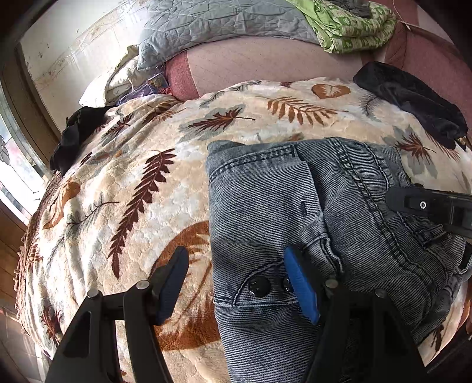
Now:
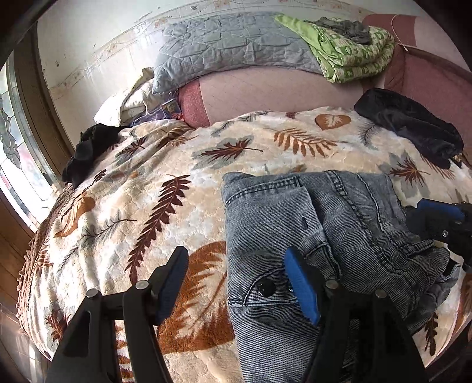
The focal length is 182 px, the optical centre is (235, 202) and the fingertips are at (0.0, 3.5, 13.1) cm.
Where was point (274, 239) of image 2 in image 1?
[267, 228]
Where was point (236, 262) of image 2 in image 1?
[224, 254]
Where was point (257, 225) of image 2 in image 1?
[248, 210]
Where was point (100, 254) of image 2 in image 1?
[84, 242]
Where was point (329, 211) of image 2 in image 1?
[332, 191]
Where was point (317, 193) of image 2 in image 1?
[320, 163]
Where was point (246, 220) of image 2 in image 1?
[233, 202]
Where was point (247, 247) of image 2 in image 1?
[235, 235]
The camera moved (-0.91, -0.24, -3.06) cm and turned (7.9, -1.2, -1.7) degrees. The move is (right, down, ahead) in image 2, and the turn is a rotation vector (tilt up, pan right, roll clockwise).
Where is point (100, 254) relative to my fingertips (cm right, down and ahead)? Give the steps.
Match in image 1: (84, 242)
Lens distortion: too large to triangulate
Depth by eye: about 22.8 cm
Right of the camera: about -22.1 cm
Down from the camera: about 8.4 cm
From the fingertips = (right, down, depth) - fingertips = (-22.1, 8.4, 22.8) - (0.0, 3.5, 13.1) = (-22.1, 4.9, 9.7) cm
Between the fingers? no
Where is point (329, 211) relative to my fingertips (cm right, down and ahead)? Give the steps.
Match in image 1: (332, 191)
Lens distortion: too large to triangulate
Depth by eye: about 14.4 cm
Right of the camera: about 8.3 cm
Down from the camera: about 0.8 cm
From the fingertips = (right, down, depth) - fingertips = (8.3, 0.8, 14.4) - (0.0, 3.5, 13.1) = (8.3, -2.7, 1.3) cm
Between the fingers? no
